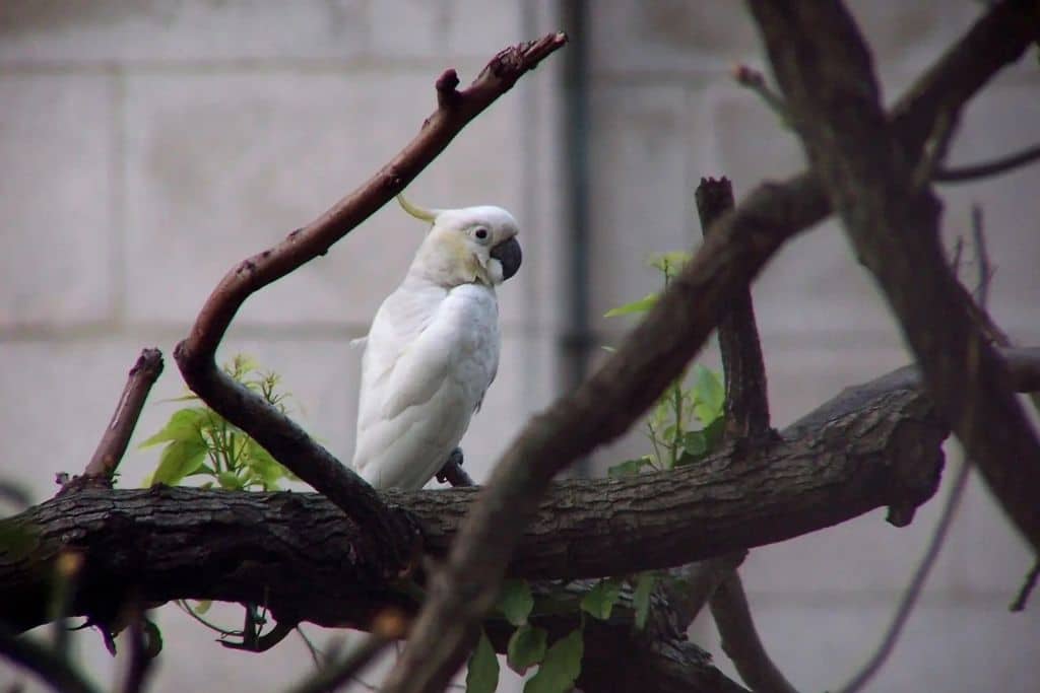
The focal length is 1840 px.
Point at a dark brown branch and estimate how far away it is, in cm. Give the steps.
Location: (319, 246)
Endpoints: (269, 448), (515, 46)
Size in pixels = sqrt((515 - 269)^2 + (448 - 46)^2) = 471 px
True size ≈ 34.7 cm
Distance = focal length * true size / size in pixels = 1840 * 34.7 / 471 = 135.6 cm
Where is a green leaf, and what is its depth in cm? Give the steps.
Location: (179, 427)
Endpoints: (139, 447), (205, 414)
Size in pixels = sqrt((205 - 139)^2 + (447 - 414)^2) = 74 px
True size ≈ 6.7 cm
Distance = focal length * true size / size in pixels = 1840 * 6.7 / 74 = 166.6 cm
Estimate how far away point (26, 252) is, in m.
2.48
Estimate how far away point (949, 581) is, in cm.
242.3
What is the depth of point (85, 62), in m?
2.48
